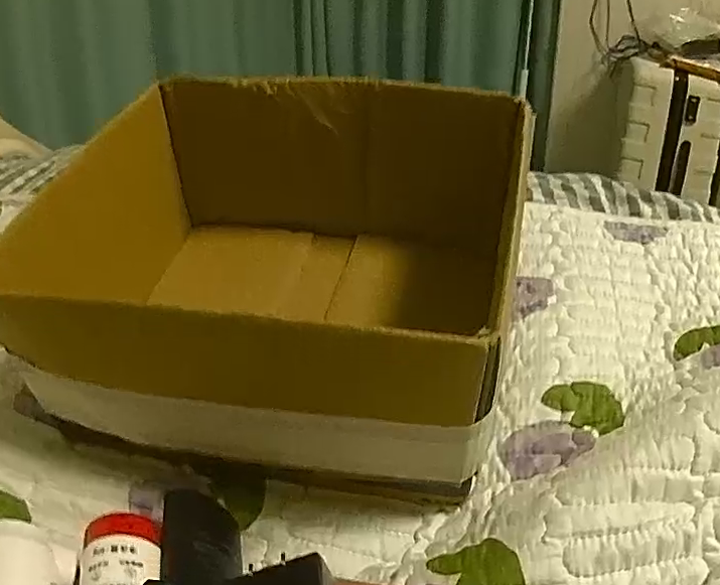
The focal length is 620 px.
- the cardboard box at <255, 334> depth: 7.8 inches
- further back: the point at <437, 478> or the point at <381, 100>: the point at <381, 100>
- camera depth of the point at <442, 279>: 14.5 inches
